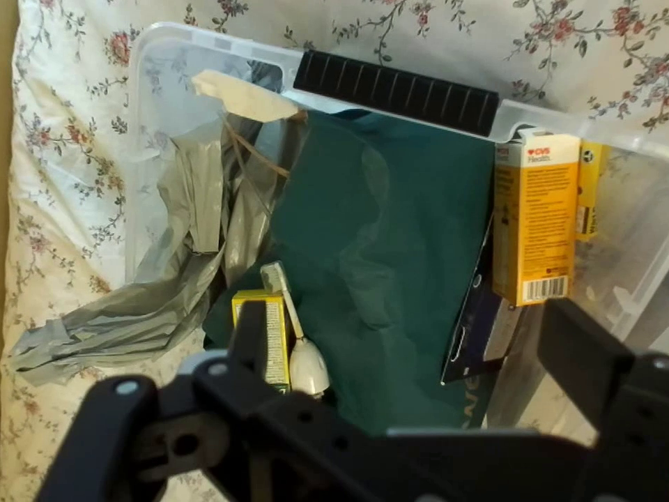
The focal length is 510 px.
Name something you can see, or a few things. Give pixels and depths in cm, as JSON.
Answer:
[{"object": "yellow box", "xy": [278, 328], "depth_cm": 44.6}, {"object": "brush", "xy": [308, 366], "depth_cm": 44.9}]

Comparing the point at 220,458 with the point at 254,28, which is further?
the point at 254,28

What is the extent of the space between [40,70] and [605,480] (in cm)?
75.1

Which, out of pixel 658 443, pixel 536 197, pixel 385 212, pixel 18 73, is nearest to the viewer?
pixel 658 443

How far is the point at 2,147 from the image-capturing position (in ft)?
2.670

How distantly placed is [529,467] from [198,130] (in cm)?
41.1

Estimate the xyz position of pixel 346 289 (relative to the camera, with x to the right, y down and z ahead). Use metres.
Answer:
(0.009, 0.028, 0.375)

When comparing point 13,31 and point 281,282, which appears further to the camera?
point 13,31

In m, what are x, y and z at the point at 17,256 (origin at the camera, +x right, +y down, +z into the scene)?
(-0.500, 0.008, 0.785)

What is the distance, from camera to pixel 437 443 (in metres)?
0.094

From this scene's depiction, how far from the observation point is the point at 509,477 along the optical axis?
0.283 ft

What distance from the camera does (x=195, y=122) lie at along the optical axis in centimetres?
44.0

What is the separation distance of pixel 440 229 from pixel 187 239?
23.4cm

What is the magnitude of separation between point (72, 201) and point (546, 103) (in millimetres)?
614

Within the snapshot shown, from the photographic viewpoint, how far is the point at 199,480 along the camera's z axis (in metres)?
0.891

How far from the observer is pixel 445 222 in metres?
0.394

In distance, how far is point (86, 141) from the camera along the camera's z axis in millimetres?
661

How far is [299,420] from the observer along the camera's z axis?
0.090m
